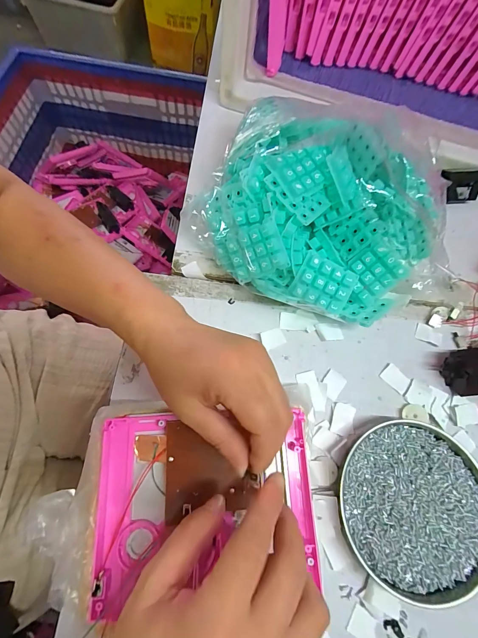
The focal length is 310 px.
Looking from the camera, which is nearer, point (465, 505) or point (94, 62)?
point (465, 505)

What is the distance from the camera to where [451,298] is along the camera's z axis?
1.175 feet

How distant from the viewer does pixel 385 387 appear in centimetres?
32.6

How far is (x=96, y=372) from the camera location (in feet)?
1.207

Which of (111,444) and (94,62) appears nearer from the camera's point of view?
(111,444)

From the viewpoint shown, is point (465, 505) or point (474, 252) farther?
point (474, 252)

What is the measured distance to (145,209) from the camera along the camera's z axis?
3.228 feet

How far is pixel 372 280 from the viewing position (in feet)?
1.039

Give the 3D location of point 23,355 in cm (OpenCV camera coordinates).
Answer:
(-25.3, 4.3, 36.2)

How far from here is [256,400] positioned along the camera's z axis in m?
0.187

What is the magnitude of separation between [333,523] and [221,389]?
18.5 centimetres

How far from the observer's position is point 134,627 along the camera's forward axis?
15.0cm

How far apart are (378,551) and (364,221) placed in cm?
30.1

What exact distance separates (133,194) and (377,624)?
1.069m

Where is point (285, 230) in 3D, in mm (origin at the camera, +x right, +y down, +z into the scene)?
(45, -85, 296)

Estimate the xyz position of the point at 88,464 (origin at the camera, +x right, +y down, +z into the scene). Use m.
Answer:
(-0.119, 0.115, 0.244)

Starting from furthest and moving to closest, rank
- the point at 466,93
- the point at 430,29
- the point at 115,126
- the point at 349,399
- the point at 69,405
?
the point at 115,126
the point at 466,93
the point at 430,29
the point at 69,405
the point at 349,399

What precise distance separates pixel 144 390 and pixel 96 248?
0.460 ft

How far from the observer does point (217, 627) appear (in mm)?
137

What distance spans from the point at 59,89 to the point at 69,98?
0.107 feet

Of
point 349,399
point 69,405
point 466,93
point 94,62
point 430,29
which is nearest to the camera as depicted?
point 349,399

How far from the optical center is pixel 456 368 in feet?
1.035

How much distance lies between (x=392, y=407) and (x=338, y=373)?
2.52 inches
